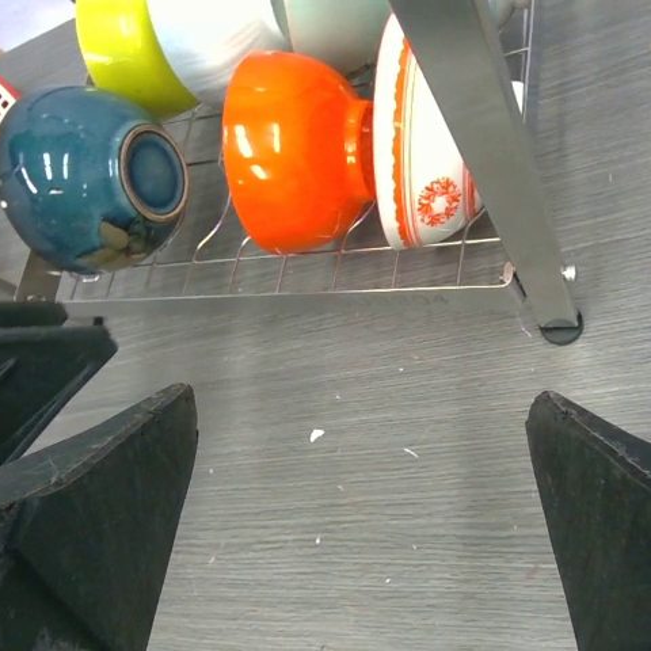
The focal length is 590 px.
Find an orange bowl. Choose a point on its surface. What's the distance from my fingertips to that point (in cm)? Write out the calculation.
Where the fingertips would meet: pixel (361, 404), depth: about 14.9 cm
Orange bowl: pixel (297, 115), depth: about 27.9 cm
Forward = object depth - fingertip depth = 27.9 - 14.9 = 13.0 cm
Right of the fingertips: about -3.3 cm
Down from the fingertips: about -12.2 cm
Distance = sqrt(forward^2 + right^2 + down^2) = sqrt(13.0^2 + (-3.3)^2 + (-12.2)^2) = 18.1 cm
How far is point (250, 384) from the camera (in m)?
0.402
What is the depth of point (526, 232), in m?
0.223
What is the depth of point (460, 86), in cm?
15.5
